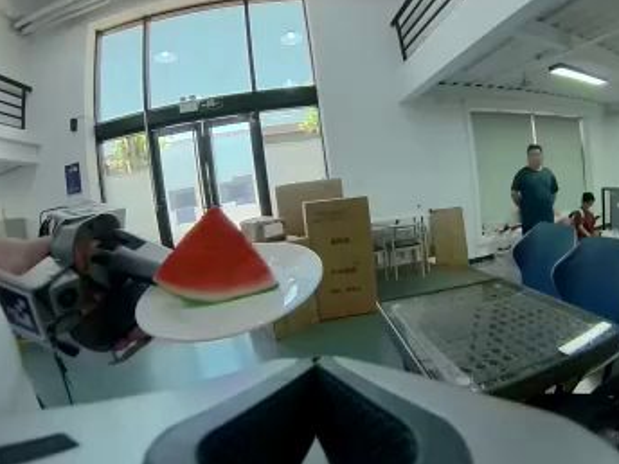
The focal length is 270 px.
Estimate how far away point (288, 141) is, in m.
4.04
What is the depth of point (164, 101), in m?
3.69
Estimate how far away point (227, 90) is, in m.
3.79
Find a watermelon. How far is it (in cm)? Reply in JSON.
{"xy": [216, 259], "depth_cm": 19.7}
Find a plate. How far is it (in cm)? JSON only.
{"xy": [287, 279], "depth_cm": 21.3}
